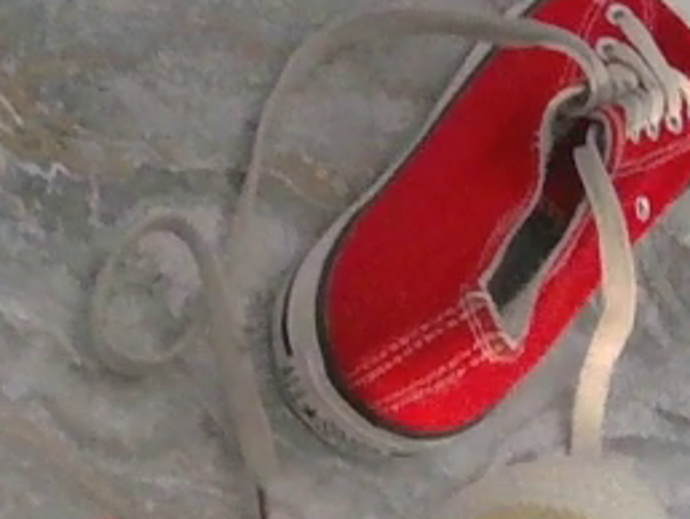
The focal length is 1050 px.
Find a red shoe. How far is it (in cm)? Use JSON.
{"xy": [455, 274], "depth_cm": 24.9}
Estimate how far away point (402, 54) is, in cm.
35.7
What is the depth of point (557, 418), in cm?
33.6
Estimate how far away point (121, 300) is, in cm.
26.9
